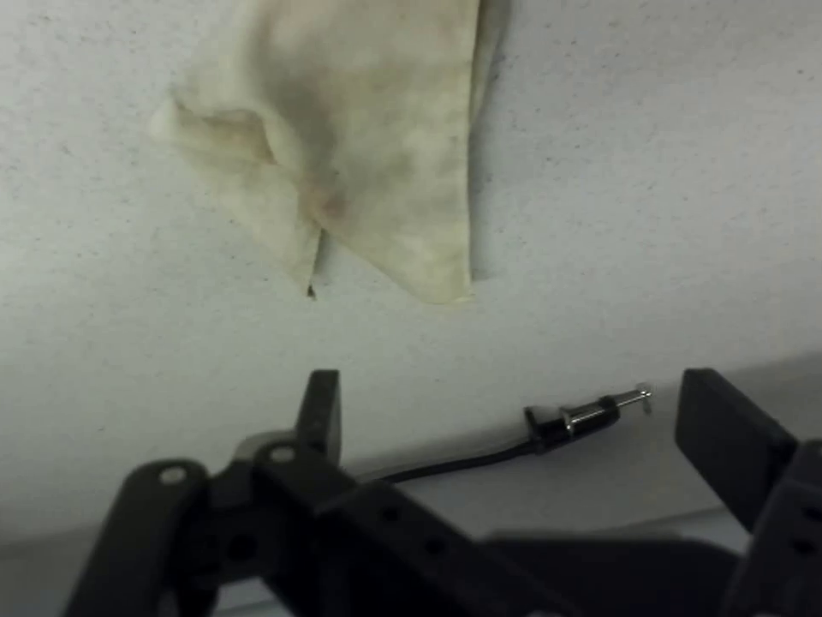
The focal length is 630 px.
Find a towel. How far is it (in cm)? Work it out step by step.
Pixel: (316, 118)
Endpoints: (150, 124), (467, 151)
Apparent span = sqrt((467 - 150)^2 + (151 - 124)^2) = 318 px
Physical span ≈ 16.1 cm
Depth = focal length * physical span / apparent span = 630 * 16.1 / 318 = 31.9 cm
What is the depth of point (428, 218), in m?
0.367
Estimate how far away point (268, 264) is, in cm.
41.1
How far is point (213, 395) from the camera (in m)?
0.518
